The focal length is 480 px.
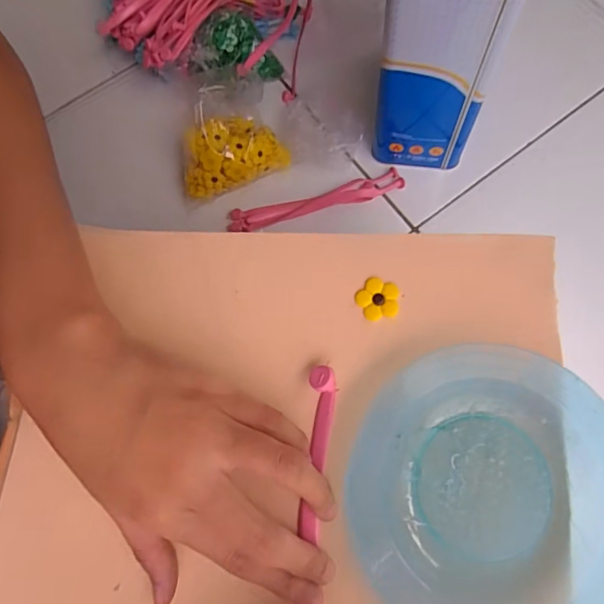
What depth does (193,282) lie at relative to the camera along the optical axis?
0.274 meters

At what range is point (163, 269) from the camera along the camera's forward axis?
0.908ft

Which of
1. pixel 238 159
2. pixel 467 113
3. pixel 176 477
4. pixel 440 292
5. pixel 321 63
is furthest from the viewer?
pixel 321 63

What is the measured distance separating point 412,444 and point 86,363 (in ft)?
0.516

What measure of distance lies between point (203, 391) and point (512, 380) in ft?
0.485

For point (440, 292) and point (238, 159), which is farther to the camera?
point (238, 159)

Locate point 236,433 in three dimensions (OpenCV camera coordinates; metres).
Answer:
(-0.027, 0.056, 0.213)

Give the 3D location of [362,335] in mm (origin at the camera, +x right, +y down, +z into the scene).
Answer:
(34, 18, 260)

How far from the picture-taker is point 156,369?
22.3cm

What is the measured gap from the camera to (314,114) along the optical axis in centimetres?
53.8

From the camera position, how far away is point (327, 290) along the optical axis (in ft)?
0.879

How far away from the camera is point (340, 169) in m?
0.553

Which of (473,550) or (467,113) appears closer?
(473,550)

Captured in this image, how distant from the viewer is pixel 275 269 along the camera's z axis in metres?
0.273

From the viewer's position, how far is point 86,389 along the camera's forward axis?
21.4 centimetres

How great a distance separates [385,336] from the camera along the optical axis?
259 millimetres

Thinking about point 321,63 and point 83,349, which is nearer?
point 83,349

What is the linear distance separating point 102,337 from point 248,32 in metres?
0.457

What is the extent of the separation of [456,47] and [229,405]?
13.45 inches

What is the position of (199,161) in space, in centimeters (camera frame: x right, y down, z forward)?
(-10.6, -15.0, 51.0)

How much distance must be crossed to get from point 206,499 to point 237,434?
2.8cm

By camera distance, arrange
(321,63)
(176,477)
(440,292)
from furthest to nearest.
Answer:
(321,63) → (440,292) → (176,477)

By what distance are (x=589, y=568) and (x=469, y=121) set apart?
0.398 metres
